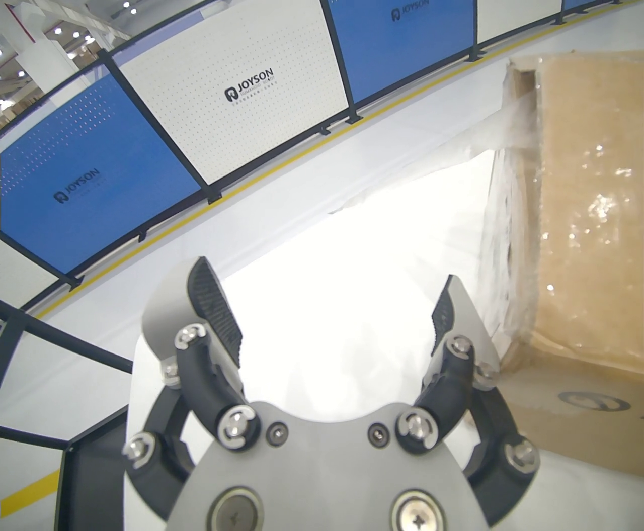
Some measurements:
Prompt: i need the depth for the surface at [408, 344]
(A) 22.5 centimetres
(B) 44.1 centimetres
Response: (A) 22.5 centimetres

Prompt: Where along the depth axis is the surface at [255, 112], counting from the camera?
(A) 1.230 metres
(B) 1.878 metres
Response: (B) 1.878 metres

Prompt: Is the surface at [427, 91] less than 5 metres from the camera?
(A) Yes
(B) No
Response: (A) Yes

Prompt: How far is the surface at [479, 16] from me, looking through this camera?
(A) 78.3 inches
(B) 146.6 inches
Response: (A) 78.3 inches

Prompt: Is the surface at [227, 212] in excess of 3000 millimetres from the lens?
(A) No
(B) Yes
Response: (A) No

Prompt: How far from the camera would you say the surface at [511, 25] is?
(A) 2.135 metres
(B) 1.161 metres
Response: (A) 2.135 metres

